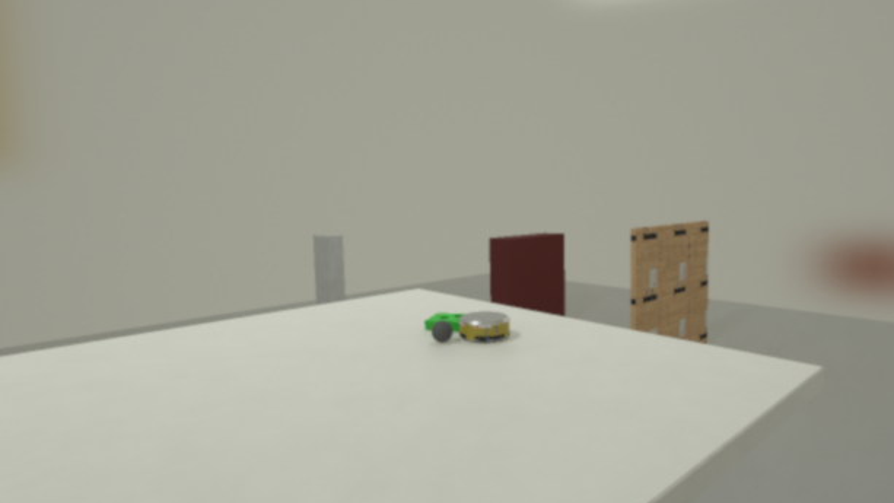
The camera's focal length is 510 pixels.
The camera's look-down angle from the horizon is 6 deg.
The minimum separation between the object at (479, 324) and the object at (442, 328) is 0.6 inches.
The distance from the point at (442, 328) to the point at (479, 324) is 2.3 inches.
